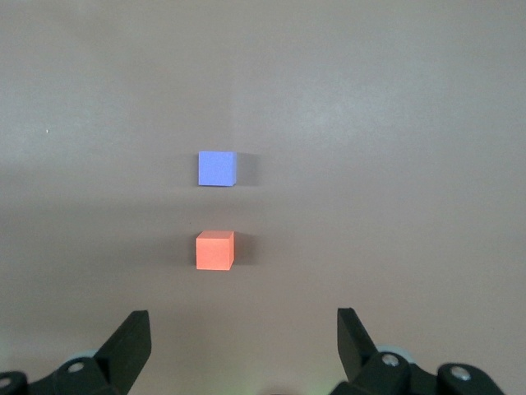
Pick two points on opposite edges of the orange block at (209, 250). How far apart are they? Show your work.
Physical size: about 6.8 cm
Endpoints: (196, 250), (233, 250)
Size in pixels = 233 - 196 = 37 px
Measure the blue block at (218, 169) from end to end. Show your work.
Physical size: about 6.5 cm
Endpoints: (199, 169), (236, 169)
Size in pixels = 236 - 199 = 37 px
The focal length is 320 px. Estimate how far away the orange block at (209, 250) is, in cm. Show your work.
Distance = focal length * physical size / size in pixels = 320 * 6.8 / 37 = 58.8 cm
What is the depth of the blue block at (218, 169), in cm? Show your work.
Distance = focal length * physical size / size in pixels = 320 * 6.5 / 37 = 56.2 cm
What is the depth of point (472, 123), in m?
0.586
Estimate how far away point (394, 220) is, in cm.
62.2
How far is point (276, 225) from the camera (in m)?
0.635
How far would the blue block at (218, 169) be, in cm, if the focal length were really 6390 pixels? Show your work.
Distance = focal length * physical size / size in pixels = 6390 * 6.5 / 37 = 1122.6 cm
